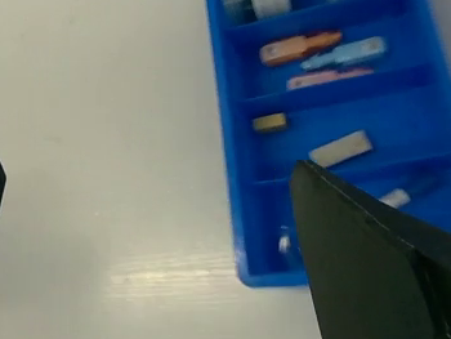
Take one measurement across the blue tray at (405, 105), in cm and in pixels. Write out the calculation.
Real size ≈ 19.6 cm
Edges: (219, 111), (447, 71)
Size in pixels = √((447 − 219)² + (111 − 71)²) = 231 px
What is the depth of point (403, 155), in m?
0.48
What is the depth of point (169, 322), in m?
0.52
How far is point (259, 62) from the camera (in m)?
0.57
